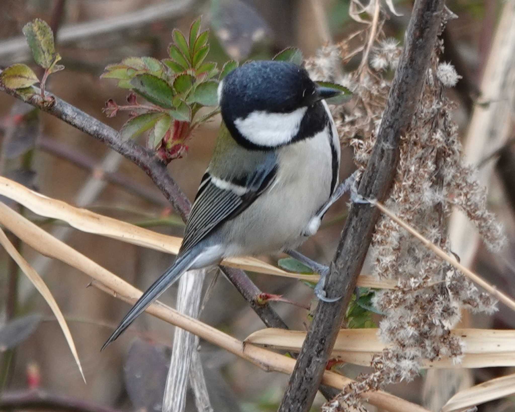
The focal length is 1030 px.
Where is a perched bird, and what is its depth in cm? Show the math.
Pixel: (258, 172)
Edge pixels: (104, 347), (310, 80)
Apparent size = sqrt((310 - 104)^2 + (347 - 80)^2) = 337 px
Physical size: about 13.9 cm
Depth = focal length * physical size / apparent size = 1030 * 13.9 / 337 = 42.5 cm
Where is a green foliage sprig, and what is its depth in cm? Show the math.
Pixel: (169, 92)
Edge pixels: (128, 138), (208, 31)
Apparent size = sqrt((208 - 128)^2 + (138 - 31)^2) = 134 px
Physical size: about 4.8 cm
Depth = focal length * physical size / apparent size = 1030 * 4.8 / 134 = 36.9 cm
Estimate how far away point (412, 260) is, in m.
0.321
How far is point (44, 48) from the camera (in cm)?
36.5
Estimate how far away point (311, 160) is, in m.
0.413
